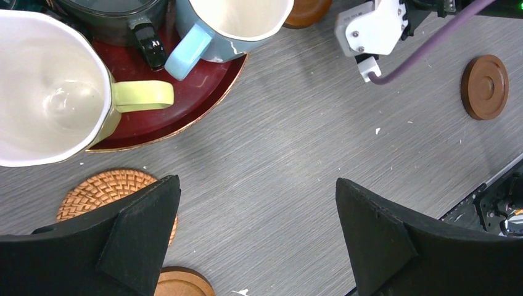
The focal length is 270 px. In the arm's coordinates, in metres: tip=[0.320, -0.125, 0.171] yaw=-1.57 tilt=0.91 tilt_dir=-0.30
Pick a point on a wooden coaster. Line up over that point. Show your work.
Wooden coaster: pixel (113, 184)
Spot straight below the gripper: (208, 163)
Gap right in the image ≈ -0.094 m
Gap up in the image ≈ -0.018 m
Image right, in the arm's axes = (cos(yaw), sin(yaw)) = (cos(-1.57), sin(-1.57)) = (0.001, -1.000)
Image up, in the arm's axes = (-sin(yaw), cos(yaw)) = (1.000, 0.001)
Move = gap right × image right + gap up × image up = -0.094 × (0.001, -1.000) + (-0.018) × (1.000, 0.001) = (-0.018, 0.094) m
Goal = tip + move = (0.320, -0.125) + (-0.018, 0.094) = (0.302, -0.031) m
Distance to move = √((-0.018)² + 0.094²) = 0.096 m
Lined up to begin with (within 0.02 m)? 0.096 ≥ 0.02, so no
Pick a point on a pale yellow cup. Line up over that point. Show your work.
Pale yellow cup: pixel (64, 101)
Spot straight below the gripper: (208, 163)
Gap right in the image ≈ -0.130 m
Gap up in the image ≈ 0.059 m
Image right, in the arm's axes = (cos(yaw), sin(yaw)) = (cos(-1.57), sin(-1.57)) = (0.001, -1.000)
Image up, in the arm's axes = (-sin(yaw), cos(yaw)) = (1.000, 0.001)
Move = gap right × image right + gap up × image up = -0.130 × (0.001, -1.000) + 0.059 × (1.000, 0.001) = (0.059, 0.130) m
Goal = tip + move = (0.320, -0.125) + (0.059, 0.130) = (0.379, 0.005) m
Distance to move = √(0.059² + 0.130²) = 0.143 m
Lined up to begin with (within 0.02 m)? 0.143 ≥ 0.02, so no
